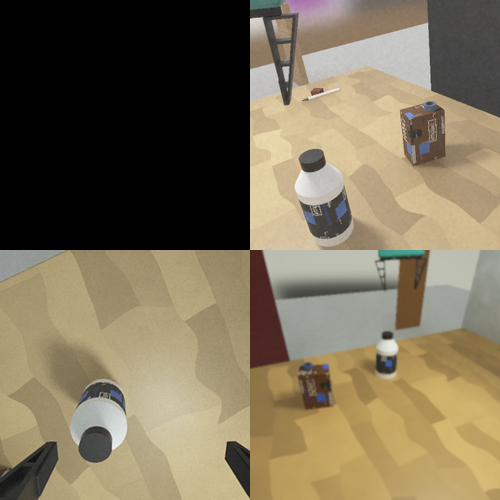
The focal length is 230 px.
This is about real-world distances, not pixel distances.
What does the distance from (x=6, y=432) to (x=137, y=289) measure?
0.268 meters

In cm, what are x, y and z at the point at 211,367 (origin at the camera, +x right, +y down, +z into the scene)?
(12.2, -1.0, 32.1)

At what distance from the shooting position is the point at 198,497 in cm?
37.5

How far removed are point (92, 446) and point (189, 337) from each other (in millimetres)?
193

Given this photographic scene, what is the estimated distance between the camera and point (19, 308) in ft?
0.965

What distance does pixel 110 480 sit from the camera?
1.185ft

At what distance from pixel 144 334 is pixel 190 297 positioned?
0.250 feet

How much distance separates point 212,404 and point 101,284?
22.6 centimetres

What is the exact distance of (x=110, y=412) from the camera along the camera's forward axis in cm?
23.2

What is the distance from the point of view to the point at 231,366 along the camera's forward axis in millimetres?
321

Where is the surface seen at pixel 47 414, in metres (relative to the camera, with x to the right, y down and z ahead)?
(-0.109, 0.056, 0.331)

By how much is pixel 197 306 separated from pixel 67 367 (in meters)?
0.190

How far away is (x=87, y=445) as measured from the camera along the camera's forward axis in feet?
0.677

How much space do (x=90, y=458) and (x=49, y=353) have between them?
0.524 feet

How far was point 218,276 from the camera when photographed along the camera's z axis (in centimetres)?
29.1

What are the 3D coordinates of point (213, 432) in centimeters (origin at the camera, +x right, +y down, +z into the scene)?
(13.4, 8.8, 34.6)

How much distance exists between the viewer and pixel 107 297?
0.294m

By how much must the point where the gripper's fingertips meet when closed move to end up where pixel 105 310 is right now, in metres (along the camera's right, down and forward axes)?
(-0.032, -0.116, 0.196)

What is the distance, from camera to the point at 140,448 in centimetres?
34.9
